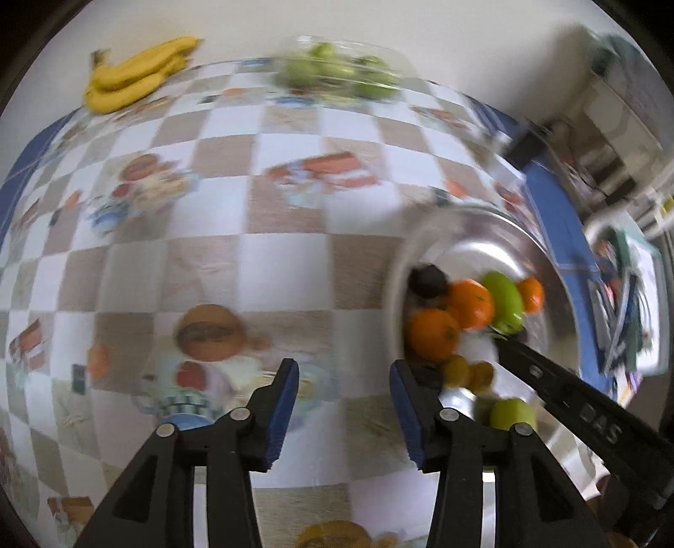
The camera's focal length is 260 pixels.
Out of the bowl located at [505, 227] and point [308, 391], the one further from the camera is the bowl located at [505, 227].
